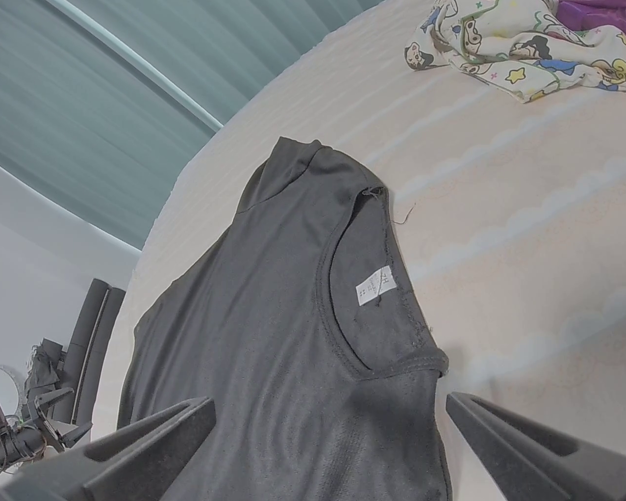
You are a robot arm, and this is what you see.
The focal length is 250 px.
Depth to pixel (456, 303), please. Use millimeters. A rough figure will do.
142 millimeters.
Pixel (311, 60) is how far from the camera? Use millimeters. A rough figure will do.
Pixel (311, 60) sits about 792 millimeters away.
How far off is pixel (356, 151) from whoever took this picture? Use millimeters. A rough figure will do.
The depth is 295 millimeters.
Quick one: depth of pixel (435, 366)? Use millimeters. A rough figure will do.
Around 119 millimeters.
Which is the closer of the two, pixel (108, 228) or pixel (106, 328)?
Pixel (106, 328).
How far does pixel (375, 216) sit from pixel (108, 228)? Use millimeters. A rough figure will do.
Roughly 2713 millimeters in a straight line.
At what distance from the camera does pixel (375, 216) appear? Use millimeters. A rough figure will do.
Pixel (375, 216) sits about 216 millimeters away.
